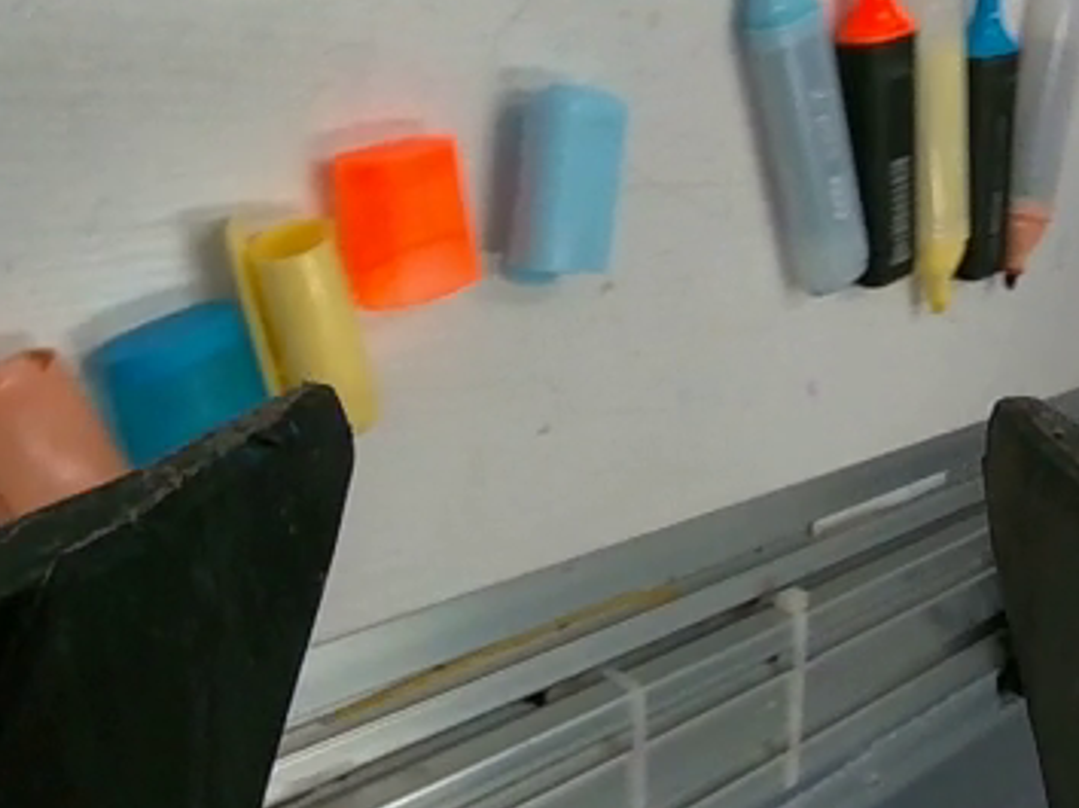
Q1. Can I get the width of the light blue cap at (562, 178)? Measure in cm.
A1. 2.2 cm

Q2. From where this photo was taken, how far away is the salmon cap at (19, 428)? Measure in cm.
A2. 18.9 cm

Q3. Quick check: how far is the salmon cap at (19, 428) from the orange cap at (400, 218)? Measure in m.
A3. 0.077 m

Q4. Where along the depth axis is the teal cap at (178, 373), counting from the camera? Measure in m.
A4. 0.210 m

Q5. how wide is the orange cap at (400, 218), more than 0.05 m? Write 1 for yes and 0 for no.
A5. 0

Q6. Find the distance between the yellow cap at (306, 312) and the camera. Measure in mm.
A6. 217 mm

